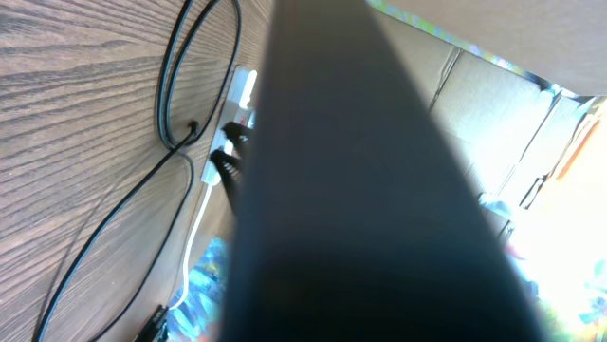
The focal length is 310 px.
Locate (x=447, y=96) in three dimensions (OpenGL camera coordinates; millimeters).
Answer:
(407, 213, -874)

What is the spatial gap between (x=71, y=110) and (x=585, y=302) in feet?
4.738

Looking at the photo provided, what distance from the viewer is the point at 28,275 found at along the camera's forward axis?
201 millimetres

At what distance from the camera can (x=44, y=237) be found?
200 millimetres

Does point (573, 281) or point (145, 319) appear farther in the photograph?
point (573, 281)

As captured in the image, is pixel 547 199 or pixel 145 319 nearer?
pixel 145 319

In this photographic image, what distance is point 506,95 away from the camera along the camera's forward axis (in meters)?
0.865

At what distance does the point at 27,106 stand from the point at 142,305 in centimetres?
42.5

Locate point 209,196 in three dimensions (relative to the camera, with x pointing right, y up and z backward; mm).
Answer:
(-195, -51, -631)

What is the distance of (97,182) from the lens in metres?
0.235

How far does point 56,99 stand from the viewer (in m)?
0.167

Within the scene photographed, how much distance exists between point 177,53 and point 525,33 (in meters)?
0.646

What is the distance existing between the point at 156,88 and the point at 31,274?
0.163m

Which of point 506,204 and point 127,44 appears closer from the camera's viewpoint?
point 127,44

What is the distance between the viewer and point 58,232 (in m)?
0.212

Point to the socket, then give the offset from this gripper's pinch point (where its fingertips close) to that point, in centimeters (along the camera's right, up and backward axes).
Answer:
(243,92), offset (-9.5, 15.7, -38.9)

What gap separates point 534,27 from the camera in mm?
550

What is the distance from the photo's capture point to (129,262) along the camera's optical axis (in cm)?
36.1
